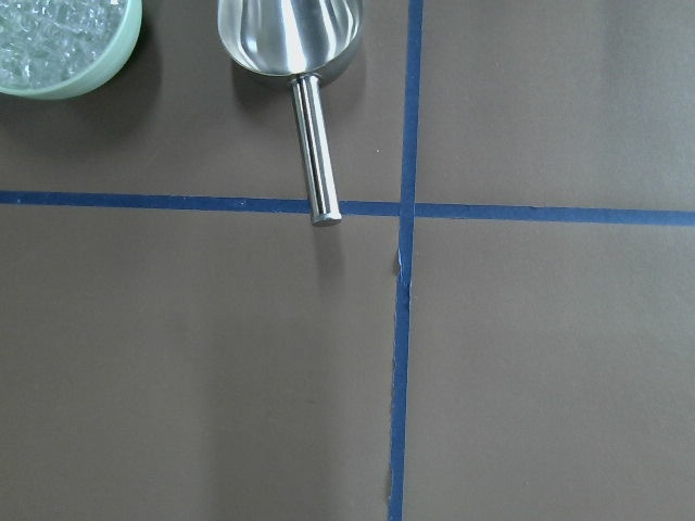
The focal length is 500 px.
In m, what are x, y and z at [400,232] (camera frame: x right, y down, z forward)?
(0.036, -0.018, 0.354)

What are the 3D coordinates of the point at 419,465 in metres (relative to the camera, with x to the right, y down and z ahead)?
(0.049, 0.143, 0.348)

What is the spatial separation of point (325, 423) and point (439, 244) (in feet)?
0.489

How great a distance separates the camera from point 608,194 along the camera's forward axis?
1.137ft

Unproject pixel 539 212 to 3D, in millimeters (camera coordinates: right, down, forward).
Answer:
(132, -32, 349)

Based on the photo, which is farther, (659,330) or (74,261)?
(74,261)

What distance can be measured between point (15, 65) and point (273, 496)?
343 mm

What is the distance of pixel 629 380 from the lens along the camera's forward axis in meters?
0.341

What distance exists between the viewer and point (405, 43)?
0.359 m

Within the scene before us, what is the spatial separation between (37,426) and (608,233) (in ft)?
1.410

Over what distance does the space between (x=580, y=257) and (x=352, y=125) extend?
18.4cm

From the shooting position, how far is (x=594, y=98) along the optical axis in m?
0.349

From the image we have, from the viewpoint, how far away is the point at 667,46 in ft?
1.140

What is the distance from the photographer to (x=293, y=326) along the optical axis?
1.170 feet

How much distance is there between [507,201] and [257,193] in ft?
0.580

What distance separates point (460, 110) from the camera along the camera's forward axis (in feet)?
1.163

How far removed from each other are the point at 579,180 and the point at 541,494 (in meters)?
0.217

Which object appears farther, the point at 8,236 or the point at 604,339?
the point at 8,236

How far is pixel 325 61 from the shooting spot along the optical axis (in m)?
0.337

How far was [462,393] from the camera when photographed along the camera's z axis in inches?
13.69
